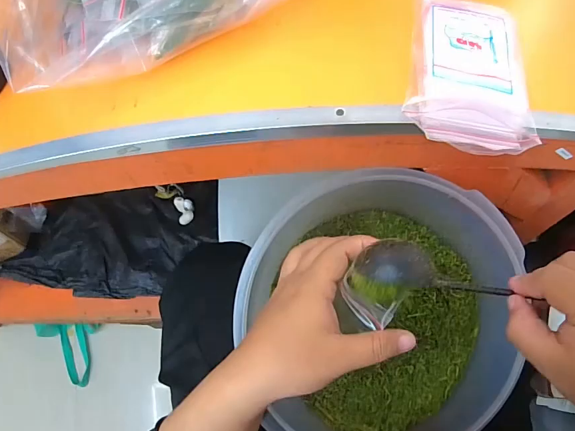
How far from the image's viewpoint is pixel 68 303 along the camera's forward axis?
998mm

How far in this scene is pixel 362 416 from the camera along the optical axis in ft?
1.15

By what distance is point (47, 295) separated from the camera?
1002 millimetres

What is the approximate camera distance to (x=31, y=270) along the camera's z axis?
1.02 metres

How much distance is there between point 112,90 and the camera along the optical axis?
0.954 feet

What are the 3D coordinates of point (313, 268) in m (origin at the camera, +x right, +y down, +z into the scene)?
(0.016, 0.033, 0.254)

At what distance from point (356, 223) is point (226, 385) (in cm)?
25.9

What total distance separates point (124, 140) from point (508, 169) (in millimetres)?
326

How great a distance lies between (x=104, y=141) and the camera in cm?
28.8

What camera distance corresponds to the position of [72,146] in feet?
0.96

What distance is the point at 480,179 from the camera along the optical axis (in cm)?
34.5

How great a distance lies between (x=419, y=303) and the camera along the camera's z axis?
0.41m

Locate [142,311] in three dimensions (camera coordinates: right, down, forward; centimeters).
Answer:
(-36.2, 22.6, 94.5)

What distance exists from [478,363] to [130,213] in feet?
3.15

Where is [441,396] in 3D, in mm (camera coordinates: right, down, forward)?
(150, 179, 358)

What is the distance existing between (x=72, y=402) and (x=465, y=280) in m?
1.20
